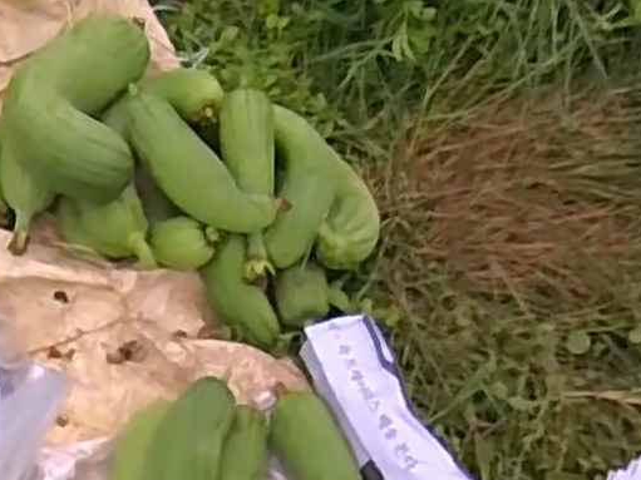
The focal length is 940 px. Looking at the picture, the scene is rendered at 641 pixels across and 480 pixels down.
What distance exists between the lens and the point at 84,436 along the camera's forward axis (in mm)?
723

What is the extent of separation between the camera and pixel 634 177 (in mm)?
968

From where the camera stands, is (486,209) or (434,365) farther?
(486,209)

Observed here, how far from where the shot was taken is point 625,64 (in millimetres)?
1034

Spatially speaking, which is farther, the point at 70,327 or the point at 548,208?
the point at 548,208

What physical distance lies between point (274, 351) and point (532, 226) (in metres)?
0.30

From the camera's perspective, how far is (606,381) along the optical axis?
0.81 metres

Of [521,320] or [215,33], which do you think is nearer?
[521,320]

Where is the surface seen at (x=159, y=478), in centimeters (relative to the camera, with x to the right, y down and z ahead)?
(-11.5, 17.1, 67.4)

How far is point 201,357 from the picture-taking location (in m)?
0.78

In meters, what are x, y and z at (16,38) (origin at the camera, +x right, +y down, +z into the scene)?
(-0.325, -0.217, 1.000)

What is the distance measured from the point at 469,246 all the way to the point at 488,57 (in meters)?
0.23

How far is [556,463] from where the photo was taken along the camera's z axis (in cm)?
73.2

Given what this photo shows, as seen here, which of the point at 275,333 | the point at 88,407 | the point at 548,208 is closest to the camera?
the point at 88,407

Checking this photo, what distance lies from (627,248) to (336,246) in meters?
0.29

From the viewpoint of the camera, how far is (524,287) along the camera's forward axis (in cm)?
88.2

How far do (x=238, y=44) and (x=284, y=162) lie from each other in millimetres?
180

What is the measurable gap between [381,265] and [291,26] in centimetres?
27.3

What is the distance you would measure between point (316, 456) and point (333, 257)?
168 mm

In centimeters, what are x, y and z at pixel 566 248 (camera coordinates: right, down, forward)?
(23.8, 0.8, 90.6)

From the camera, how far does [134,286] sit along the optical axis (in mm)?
785

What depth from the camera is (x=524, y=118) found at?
100.5 centimetres

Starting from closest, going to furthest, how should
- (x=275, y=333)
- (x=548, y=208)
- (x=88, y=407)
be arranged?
(x=88, y=407) < (x=275, y=333) < (x=548, y=208)
